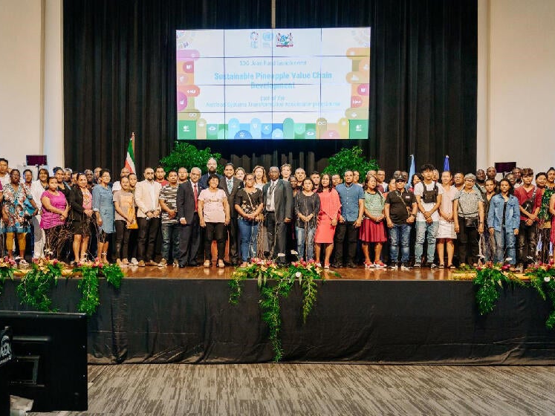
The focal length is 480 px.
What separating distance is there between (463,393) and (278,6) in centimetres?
859

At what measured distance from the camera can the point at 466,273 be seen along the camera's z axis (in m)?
4.58

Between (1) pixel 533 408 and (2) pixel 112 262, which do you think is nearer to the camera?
(1) pixel 533 408

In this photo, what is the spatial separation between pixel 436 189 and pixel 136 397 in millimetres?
4863

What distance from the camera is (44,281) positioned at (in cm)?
431

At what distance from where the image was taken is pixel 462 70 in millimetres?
10185

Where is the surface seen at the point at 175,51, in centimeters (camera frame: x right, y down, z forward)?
(-212, -325, 992)

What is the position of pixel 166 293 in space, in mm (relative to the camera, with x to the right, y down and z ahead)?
(-1024, 781, 4380)

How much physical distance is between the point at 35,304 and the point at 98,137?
20.9ft

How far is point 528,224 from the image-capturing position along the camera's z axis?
6.79 metres

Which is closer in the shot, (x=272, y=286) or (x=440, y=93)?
(x=272, y=286)

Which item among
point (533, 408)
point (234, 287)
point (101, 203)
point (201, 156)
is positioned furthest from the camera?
point (201, 156)

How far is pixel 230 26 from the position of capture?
10.1 meters

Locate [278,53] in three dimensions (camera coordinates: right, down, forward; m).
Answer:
(0.01, -3.02, 9.35)

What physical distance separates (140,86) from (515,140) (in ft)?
25.5

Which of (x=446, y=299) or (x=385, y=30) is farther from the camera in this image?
(x=385, y=30)

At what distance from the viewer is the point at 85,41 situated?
9.98 m

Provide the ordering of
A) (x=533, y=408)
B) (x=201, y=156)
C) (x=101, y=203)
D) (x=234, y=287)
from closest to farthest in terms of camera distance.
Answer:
(x=533, y=408), (x=234, y=287), (x=101, y=203), (x=201, y=156)

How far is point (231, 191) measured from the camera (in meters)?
6.71

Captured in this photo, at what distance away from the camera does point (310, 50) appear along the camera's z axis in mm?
9314

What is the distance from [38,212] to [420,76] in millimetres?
7740

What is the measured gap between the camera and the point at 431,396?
3.61 meters

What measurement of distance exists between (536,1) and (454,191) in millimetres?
5363
